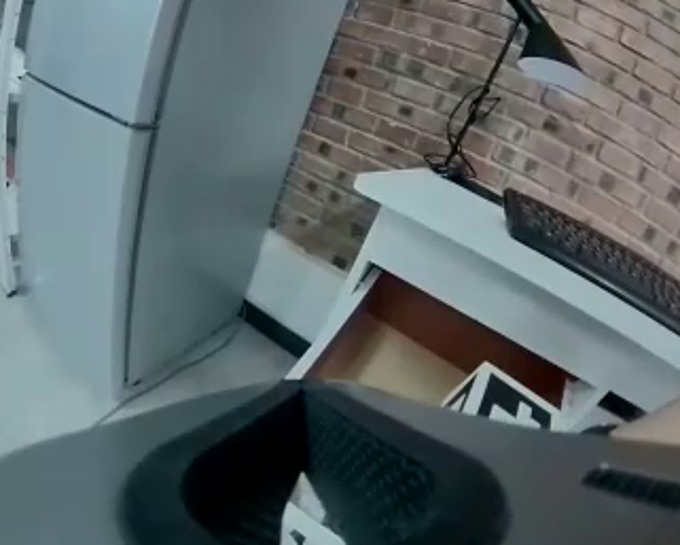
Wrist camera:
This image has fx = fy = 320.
How big is the depth gap between the desk lamp near (x=528, y=58) and pixel (x=157, y=121) in centimetres?
Answer:
By about 12.3 cm.
How distant is the desk lamp near (x=528, y=58) from the grey fridge near (x=187, y=24) in centimetres?
Answer:
Looks like 63.5 cm.
I want to know how far pixel (x=20, y=333) is from the camera. Measure in centimetres.
Answer:
I'd estimate 63.4 cm.
From this vantage point, how far off is the open drawer near (x=405, y=344) in centimetres?
Answer:
Approximately 49.3 cm.
which one is more distant pixel (x=297, y=251) or the grey fridge near (x=187, y=24)
Answer:
I'd go with pixel (x=297, y=251).
What is the depth value of pixel (x=371, y=145) in centimetres?
Answer:
Approximately 83.8 cm.
